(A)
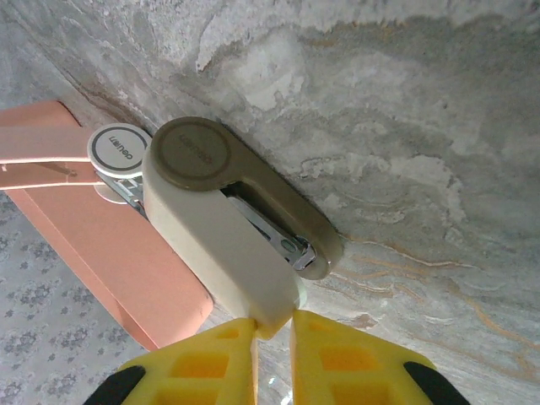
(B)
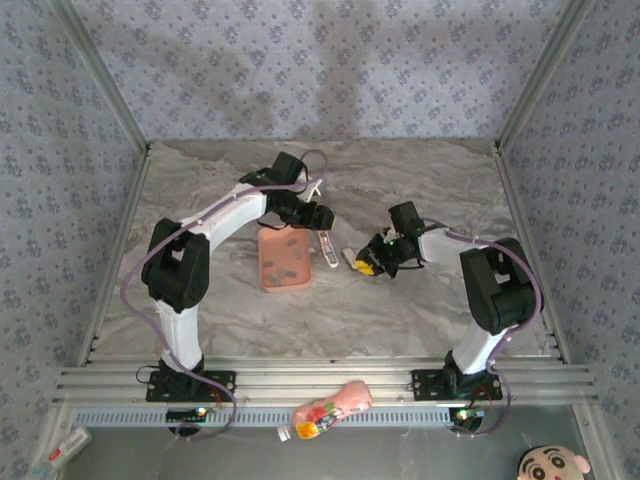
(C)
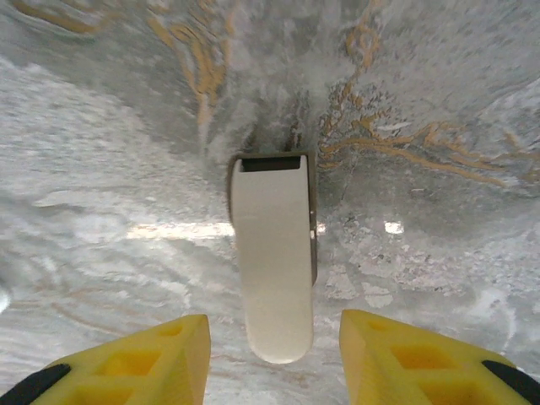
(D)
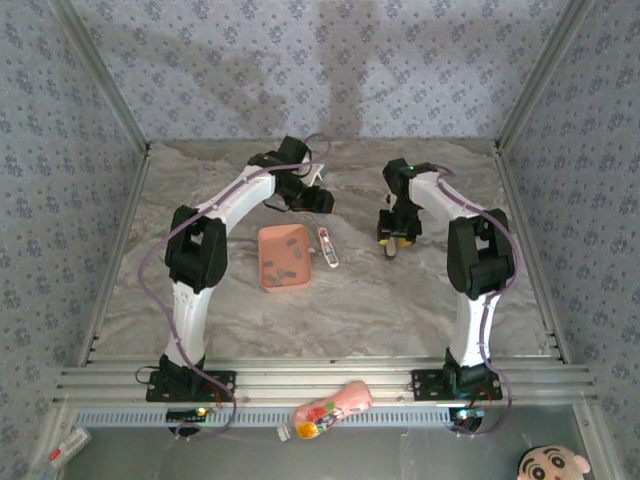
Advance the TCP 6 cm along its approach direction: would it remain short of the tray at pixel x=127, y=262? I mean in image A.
yes
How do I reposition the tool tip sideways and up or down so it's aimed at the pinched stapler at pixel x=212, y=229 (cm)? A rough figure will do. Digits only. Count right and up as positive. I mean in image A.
(-2, 3)
